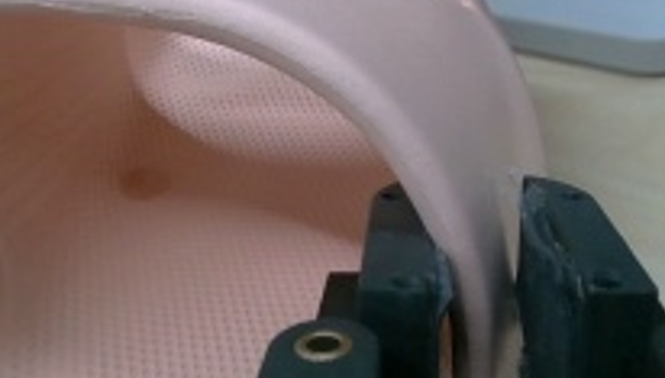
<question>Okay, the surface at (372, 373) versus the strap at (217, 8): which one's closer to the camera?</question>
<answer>The surface at (372, 373).</answer>
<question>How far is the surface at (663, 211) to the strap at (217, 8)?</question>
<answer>133 mm.</answer>
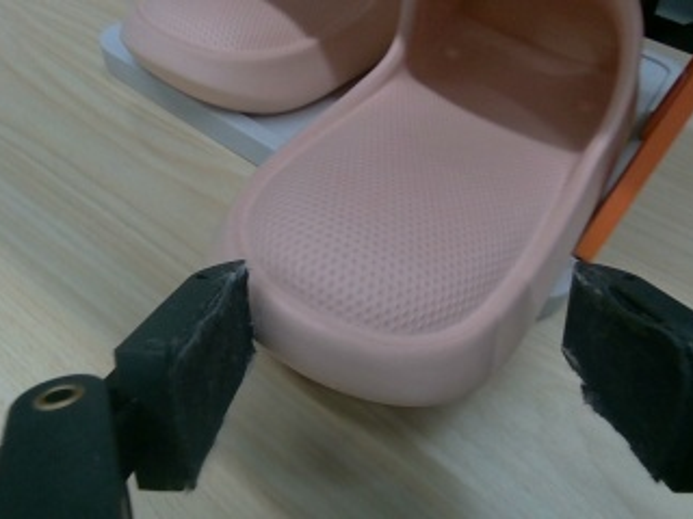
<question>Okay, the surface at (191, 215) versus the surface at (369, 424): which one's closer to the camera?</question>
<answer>The surface at (369, 424).</answer>
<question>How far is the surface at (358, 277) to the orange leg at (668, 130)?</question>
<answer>114 mm.</answer>
